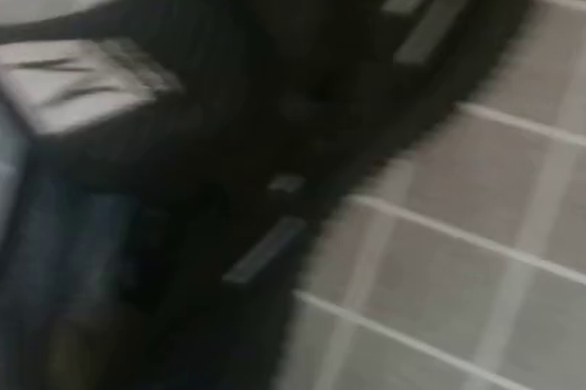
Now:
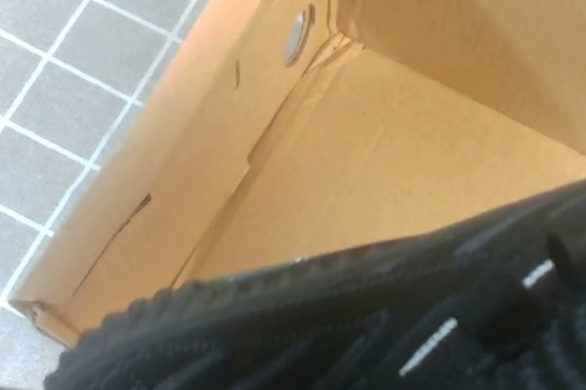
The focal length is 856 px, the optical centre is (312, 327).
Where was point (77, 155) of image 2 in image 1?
out of view
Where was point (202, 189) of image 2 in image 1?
out of view
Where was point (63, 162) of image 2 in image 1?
out of view
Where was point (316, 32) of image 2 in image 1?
out of view
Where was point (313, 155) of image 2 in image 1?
out of view
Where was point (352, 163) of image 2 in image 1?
out of view
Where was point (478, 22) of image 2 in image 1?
out of view
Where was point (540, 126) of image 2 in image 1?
out of view
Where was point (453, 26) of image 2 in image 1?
out of view
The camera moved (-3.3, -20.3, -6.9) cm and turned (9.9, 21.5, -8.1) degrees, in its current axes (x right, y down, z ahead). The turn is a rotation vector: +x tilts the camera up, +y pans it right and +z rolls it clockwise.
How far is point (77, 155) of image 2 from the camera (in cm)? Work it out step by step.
Same point in image 1: out of view, so can't triangulate
Depth ≈ 43.3 cm
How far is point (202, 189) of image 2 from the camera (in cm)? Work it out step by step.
Same point in image 1: out of view, so can't triangulate
Depth ≈ 34.9 cm
